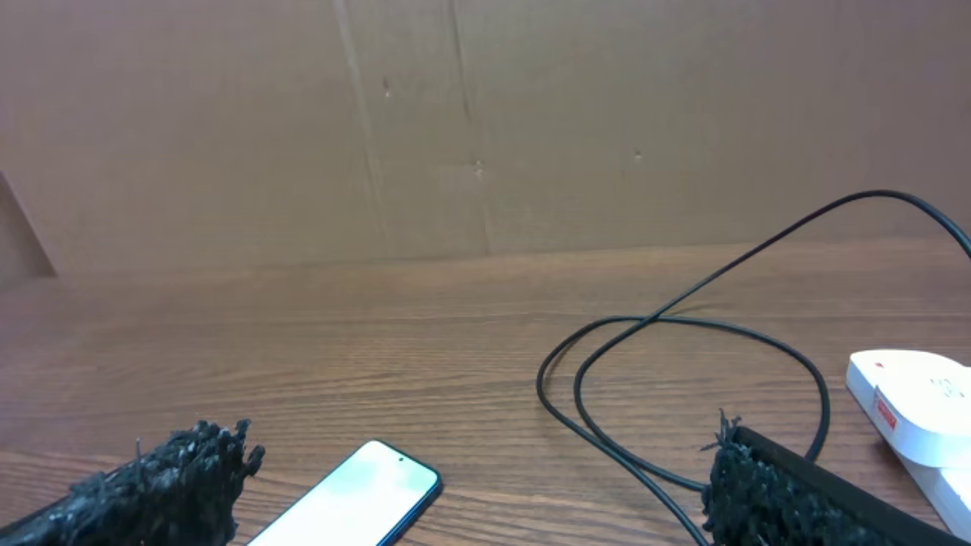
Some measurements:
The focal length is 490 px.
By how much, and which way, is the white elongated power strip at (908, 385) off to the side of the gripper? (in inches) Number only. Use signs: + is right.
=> 10.0
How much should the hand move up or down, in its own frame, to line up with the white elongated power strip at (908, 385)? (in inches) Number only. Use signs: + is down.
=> 4.4
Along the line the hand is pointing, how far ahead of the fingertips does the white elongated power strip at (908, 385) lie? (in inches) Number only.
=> 6.6
